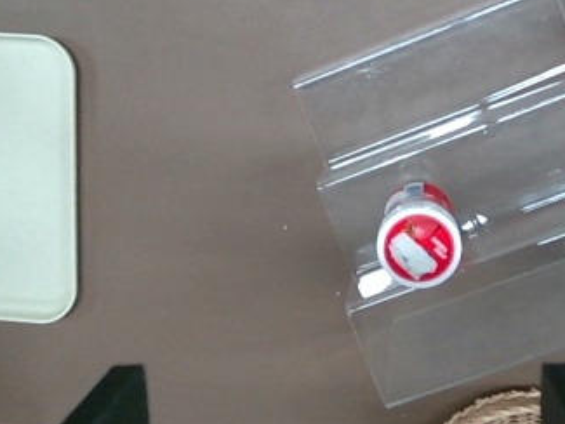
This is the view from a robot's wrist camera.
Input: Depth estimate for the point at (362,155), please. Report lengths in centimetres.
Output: 58
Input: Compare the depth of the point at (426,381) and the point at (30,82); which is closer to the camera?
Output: point at (426,381)
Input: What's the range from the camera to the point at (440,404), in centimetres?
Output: 62
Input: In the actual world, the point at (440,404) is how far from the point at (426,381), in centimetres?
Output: 12
